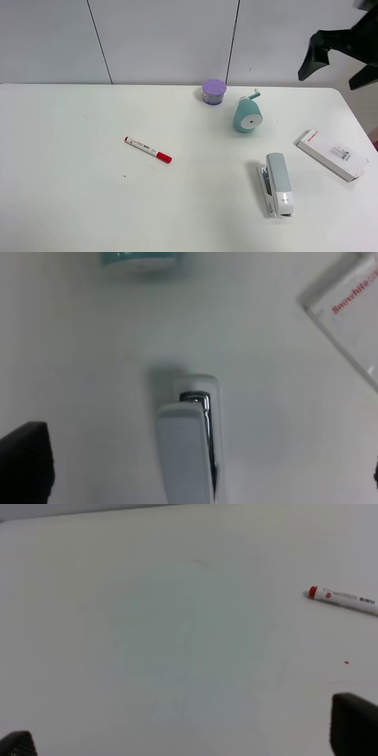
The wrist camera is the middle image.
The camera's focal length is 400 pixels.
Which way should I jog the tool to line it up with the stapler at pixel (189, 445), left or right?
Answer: With the gripper as reference, the stapler at pixel (189, 445) sits to the left.
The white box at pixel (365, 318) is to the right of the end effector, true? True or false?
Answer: true
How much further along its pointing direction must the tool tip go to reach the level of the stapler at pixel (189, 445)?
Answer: Along the gripper's pointing direction, the stapler at pixel (189, 445) lies ahead of the fingertips by 6 inches.
